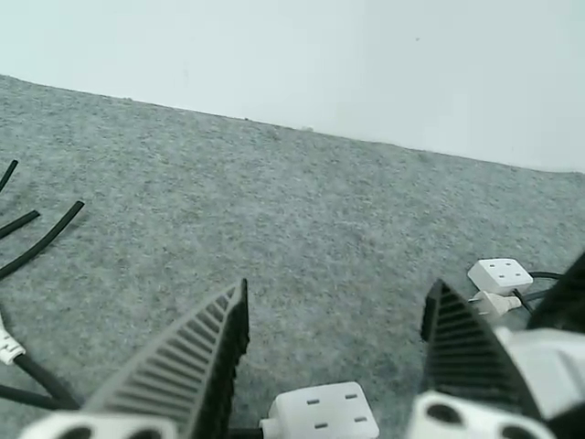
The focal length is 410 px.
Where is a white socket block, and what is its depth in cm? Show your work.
Location: (317, 412)
Edges: (270, 410), (370, 410)
Span in the image = 370 − 270 = 100 px
True span ≈ 5.0 cm
Distance from the camera = focal length × true span ÷ span in the image = 410 × 5.0 ÷ 100 = 20.5 cm
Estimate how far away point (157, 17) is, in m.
0.379
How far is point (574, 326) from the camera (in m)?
0.105
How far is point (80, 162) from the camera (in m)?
0.322
